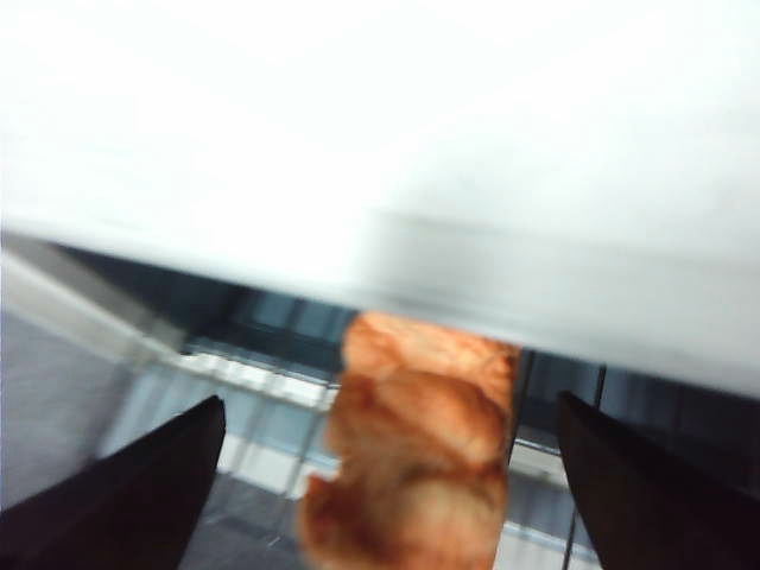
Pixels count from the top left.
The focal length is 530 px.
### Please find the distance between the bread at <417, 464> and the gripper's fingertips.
about 33 mm

